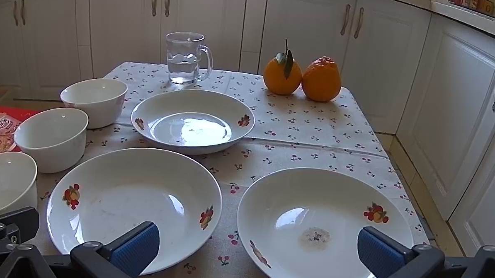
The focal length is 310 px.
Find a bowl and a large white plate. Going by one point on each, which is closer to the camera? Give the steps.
Bowl: pixel (103, 111), depth ≈ 41.3 cm
Large white plate: pixel (192, 122), depth ≈ 48.3 cm
Depths: 41.3 < 48.3
Closer to the camera: bowl
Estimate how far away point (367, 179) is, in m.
0.427
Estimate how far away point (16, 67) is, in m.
1.337
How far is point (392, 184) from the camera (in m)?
0.423
